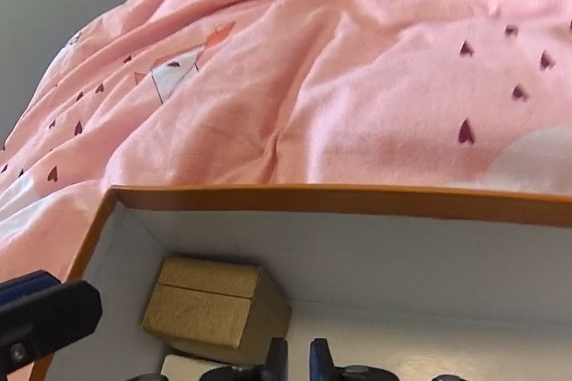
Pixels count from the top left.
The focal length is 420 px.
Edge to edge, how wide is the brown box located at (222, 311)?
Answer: Approximately 0.050 metres.
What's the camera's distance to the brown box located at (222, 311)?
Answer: 0.203 metres or so.
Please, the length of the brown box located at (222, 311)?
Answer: It comes to about 0.078 metres.
